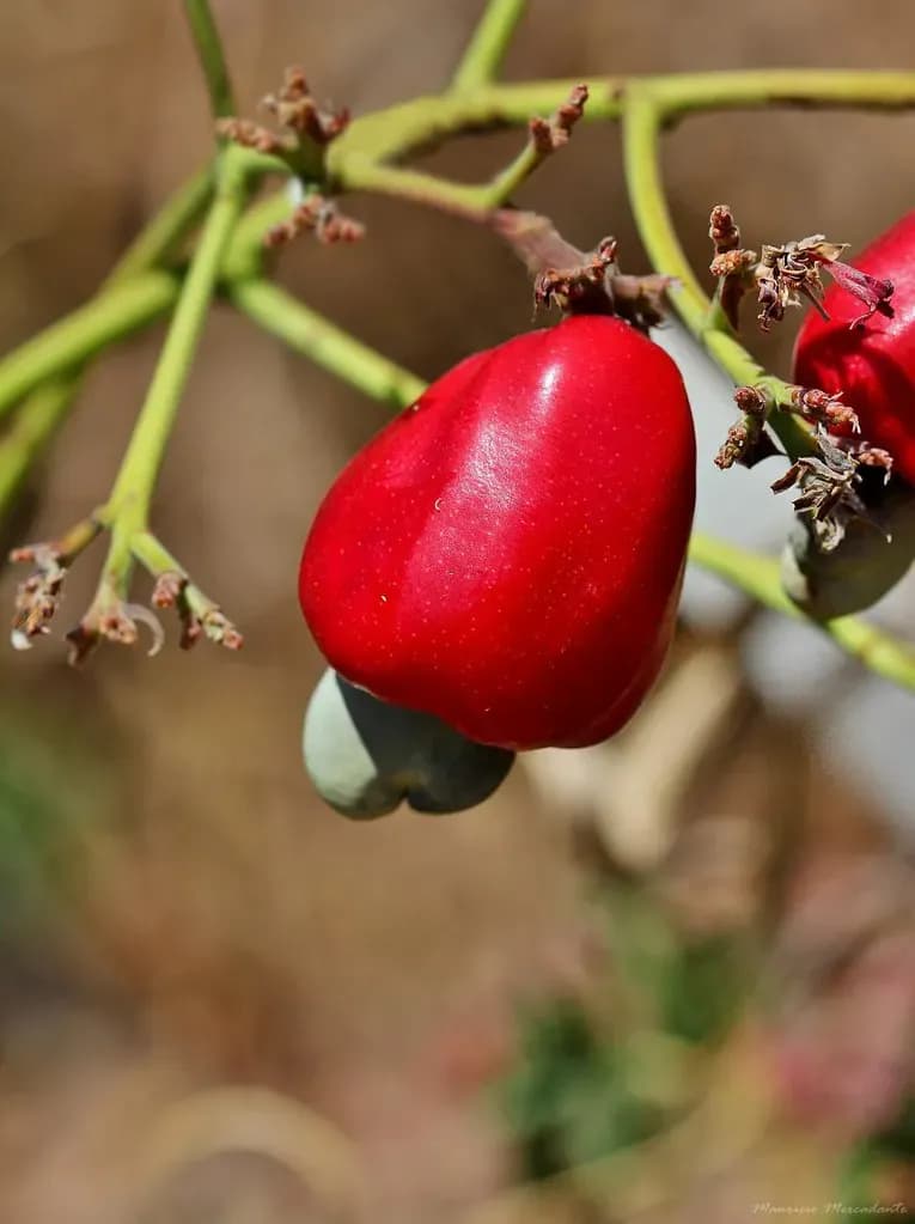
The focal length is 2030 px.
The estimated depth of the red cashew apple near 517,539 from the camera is 10 inches.
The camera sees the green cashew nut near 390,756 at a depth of 12 inches.
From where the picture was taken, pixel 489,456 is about 10 inches away.
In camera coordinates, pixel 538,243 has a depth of 11 inches.
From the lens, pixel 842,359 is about 11 inches away.
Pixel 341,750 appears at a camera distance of 12 inches.
